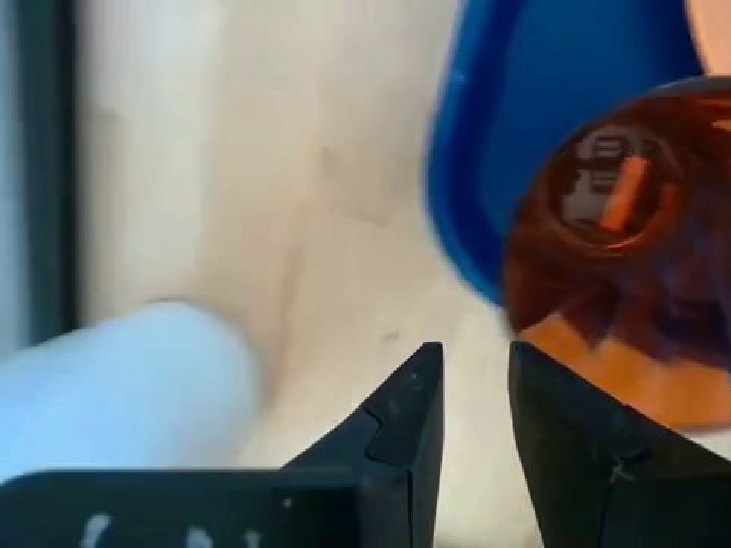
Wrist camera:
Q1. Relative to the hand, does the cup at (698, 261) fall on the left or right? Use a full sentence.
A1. Horizontally, the cup at (698, 261) is offset from the gripper to the right.

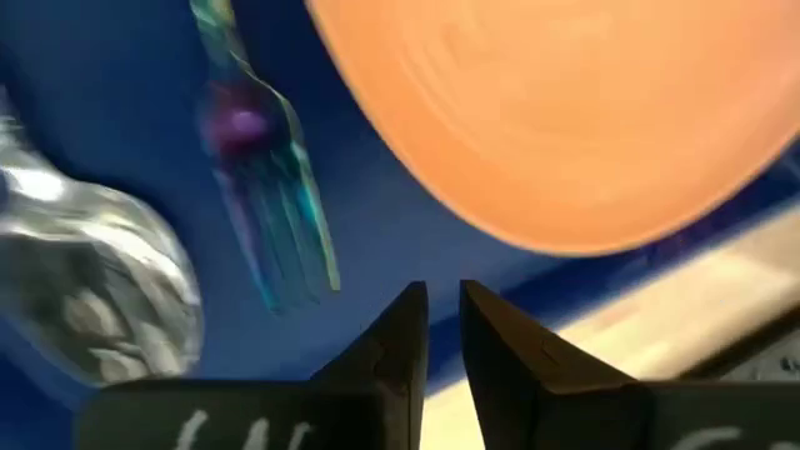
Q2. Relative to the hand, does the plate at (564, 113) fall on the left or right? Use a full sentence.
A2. Horizontally, the plate at (564, 113) is offset from the gripper to the right.

